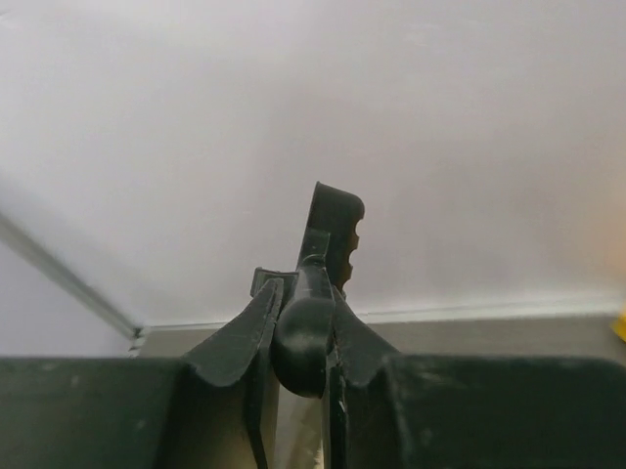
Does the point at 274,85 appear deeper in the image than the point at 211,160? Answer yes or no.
no
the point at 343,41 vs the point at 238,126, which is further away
the point at 238,126
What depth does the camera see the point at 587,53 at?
~0.335 m
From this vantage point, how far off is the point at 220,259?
~0.670 m
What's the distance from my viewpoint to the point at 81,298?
~0.852 m
